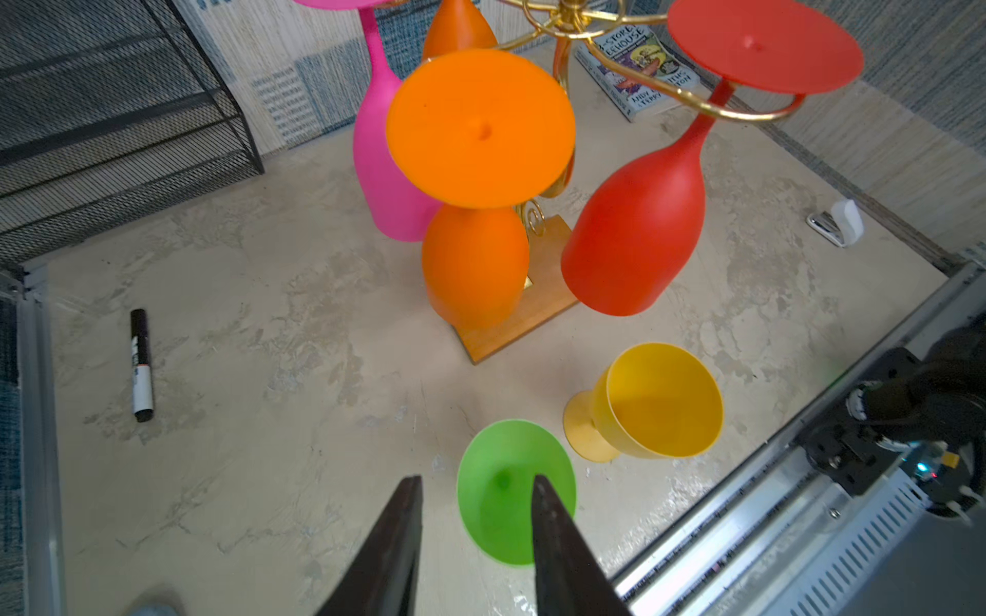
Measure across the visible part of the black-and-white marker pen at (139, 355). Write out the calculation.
Physical size ≈ 14.5 cm
Edge pixels: (137, 309), (143, 421)
Size in pixels = √((143 − 137)² + (421 − 309)²) = 112 px
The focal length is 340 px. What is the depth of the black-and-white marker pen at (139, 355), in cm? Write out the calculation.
Distance from the camera = focal length × physical size ÷ size in pixels = 340 × 14.5 ÷ 112 = 44.0 cm
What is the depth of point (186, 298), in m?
0.479
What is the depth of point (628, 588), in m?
0.346
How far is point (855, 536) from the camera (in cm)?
36.1
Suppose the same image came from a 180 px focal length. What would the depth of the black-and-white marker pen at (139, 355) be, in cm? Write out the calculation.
Distance from the camera = focal length × physical size ÷ size in pixels = 180 × 14.5 ÷ 112 = 23.3 cm
